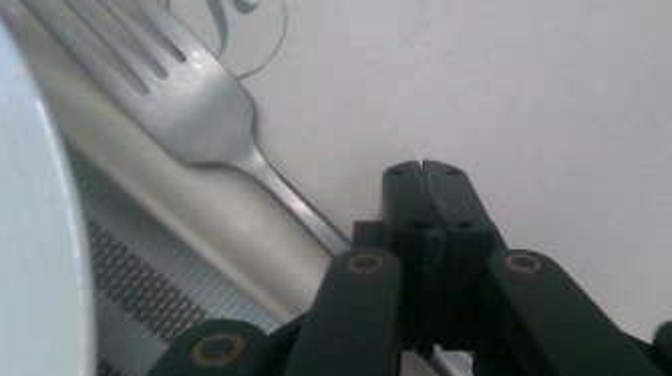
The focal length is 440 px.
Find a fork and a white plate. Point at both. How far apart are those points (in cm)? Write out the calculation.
Fork: at (200, 99), depth ~ 10.6 cm
White plate: at (15, 262), depth ~ 7.1 cm
Gap in the image plane ~ 4.1 cm
Depth gap = 10.6 - 7.1 = 3.5 cm
Total distance = sqrt(gap in the image plane**2 + depth gap**2) = sqrt(4.1**2 + 3.5**2) = 5.4 cm
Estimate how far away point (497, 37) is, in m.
0.12
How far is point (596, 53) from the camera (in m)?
0.12
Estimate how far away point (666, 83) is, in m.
0.12
